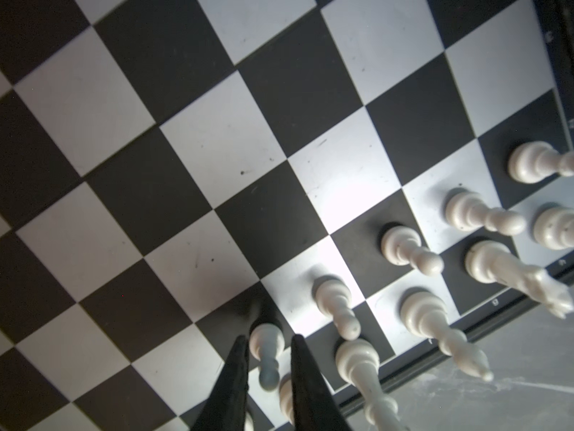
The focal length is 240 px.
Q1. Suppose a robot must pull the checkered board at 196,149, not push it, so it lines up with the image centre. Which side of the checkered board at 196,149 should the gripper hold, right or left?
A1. right

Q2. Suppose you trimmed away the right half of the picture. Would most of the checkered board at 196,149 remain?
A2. yes

